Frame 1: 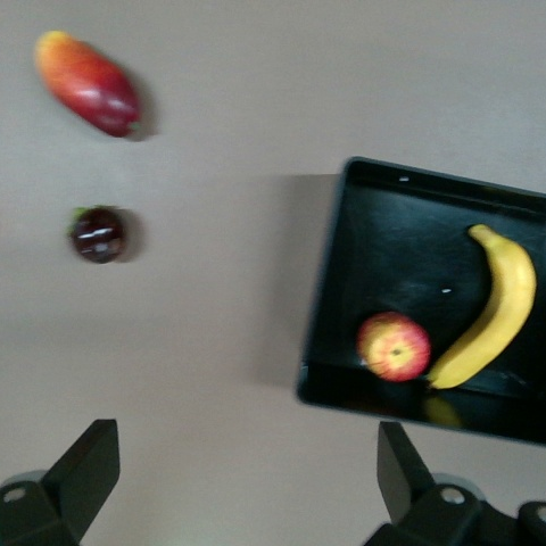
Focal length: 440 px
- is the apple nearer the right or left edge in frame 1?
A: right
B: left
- A
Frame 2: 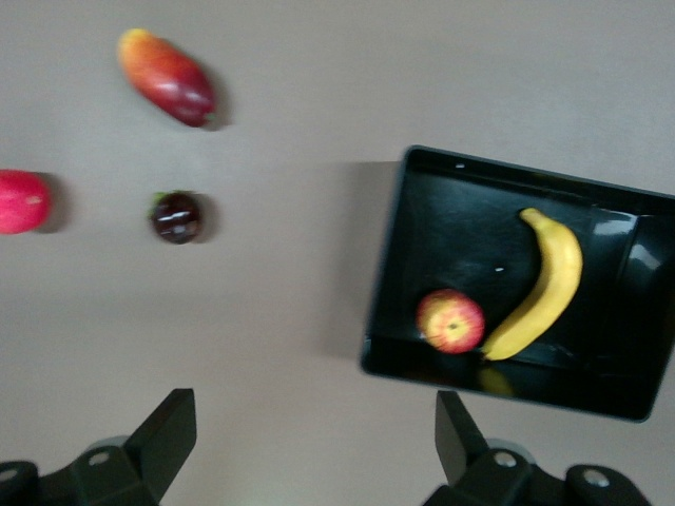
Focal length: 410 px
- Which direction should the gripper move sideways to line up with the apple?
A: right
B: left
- A
